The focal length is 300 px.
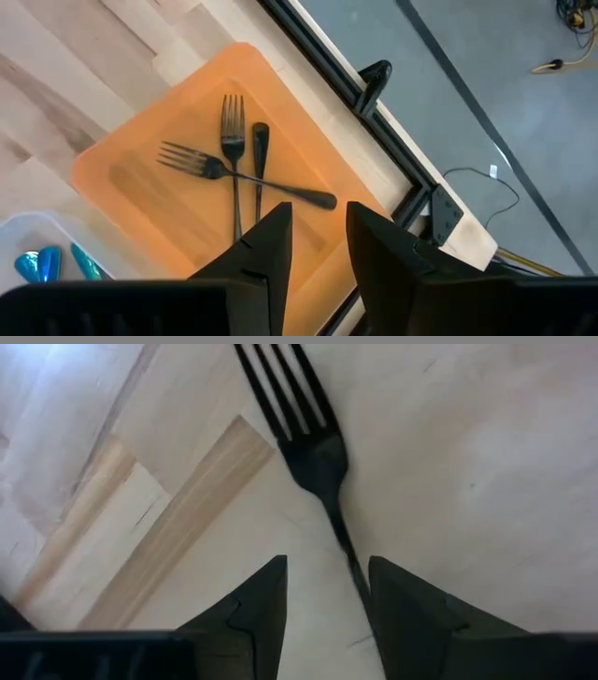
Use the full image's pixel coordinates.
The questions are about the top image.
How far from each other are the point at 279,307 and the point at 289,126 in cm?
29.2

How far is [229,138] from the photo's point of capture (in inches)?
12.86

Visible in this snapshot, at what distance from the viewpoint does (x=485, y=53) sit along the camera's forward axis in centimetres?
170.1

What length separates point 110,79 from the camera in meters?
0.292

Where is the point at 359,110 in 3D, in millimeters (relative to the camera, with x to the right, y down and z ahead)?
(73, -65, 360)

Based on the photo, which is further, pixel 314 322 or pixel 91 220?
pixel 314 322

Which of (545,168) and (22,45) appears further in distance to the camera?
(545,168)

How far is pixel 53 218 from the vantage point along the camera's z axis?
0.891ft

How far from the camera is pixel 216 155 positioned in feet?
1.063

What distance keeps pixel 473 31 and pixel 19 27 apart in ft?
6.467

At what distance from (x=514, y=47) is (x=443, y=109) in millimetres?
716

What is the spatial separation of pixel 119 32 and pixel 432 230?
0.425 meters

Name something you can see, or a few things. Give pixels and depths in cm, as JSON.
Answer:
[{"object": "orange tray", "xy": [141, 159], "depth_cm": 29.9}]

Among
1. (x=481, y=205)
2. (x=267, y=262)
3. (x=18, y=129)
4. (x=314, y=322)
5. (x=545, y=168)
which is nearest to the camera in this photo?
(x=267, y=262)

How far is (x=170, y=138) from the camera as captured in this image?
12.16 inches

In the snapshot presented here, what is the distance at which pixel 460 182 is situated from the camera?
1.583m

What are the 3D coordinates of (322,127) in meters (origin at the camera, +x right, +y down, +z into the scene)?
(0.031, -0.046, 0.369)

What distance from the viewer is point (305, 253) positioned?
35.4 centimetres
